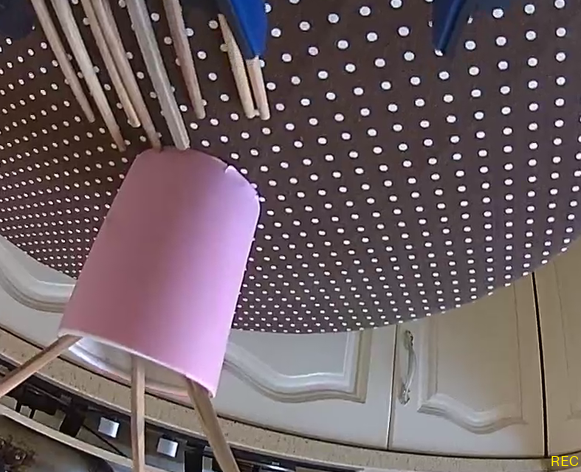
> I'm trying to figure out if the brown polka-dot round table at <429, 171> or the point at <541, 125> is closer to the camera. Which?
The point at <541, 125>
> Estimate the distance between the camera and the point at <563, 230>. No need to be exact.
9 in
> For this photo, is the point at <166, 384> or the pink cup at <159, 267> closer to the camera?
The pink cup at <159, 267>
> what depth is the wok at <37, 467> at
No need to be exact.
24 in
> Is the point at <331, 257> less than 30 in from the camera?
Yes
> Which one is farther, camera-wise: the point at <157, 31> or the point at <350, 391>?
The point at <350, 391>
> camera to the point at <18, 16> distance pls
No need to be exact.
7 in
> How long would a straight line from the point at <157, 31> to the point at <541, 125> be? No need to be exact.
7 in
